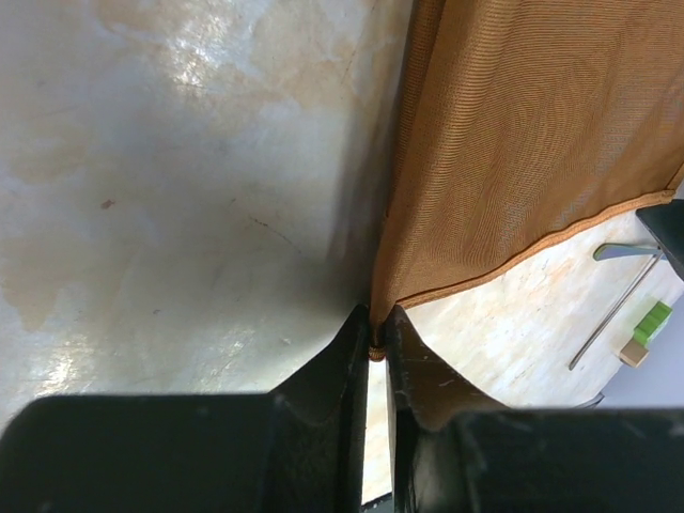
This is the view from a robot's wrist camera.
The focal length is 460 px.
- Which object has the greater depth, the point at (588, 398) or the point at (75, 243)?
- the point at (588, 398)
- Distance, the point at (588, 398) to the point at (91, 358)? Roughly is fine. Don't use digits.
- twenty-nine inches
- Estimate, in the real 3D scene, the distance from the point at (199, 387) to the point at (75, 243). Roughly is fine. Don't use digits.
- two inches
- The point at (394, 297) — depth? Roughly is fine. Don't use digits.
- six inches
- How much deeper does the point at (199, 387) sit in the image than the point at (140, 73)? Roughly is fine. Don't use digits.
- two inches
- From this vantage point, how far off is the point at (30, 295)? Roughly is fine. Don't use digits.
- three inches
